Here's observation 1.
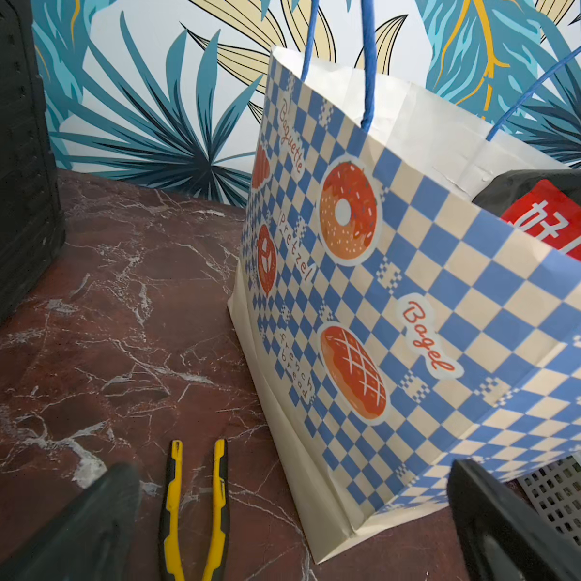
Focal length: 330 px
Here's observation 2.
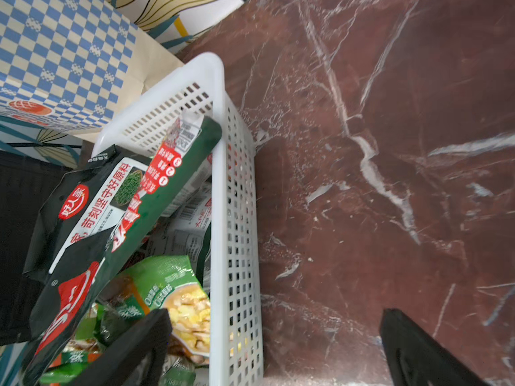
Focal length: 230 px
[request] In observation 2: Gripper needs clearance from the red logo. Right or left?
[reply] right
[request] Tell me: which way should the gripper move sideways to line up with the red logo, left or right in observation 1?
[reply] right
